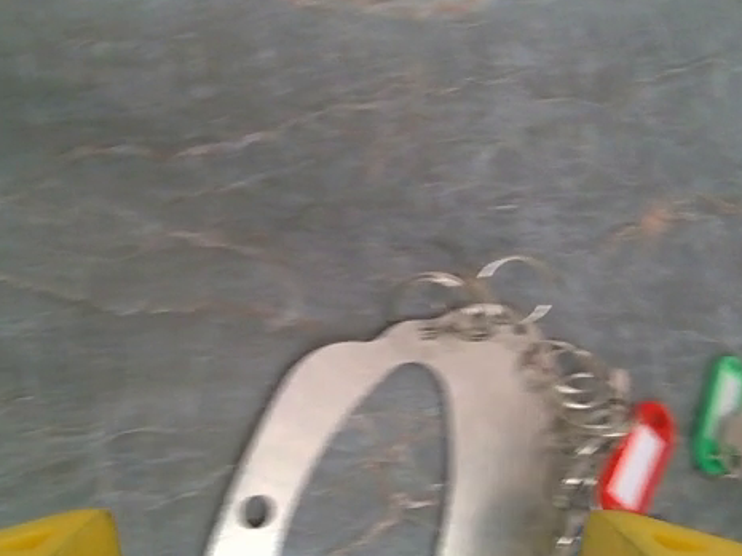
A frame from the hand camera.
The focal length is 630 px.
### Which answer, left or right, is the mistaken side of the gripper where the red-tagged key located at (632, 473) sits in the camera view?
left

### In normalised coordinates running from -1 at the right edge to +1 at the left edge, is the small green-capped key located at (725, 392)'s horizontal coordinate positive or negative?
negative

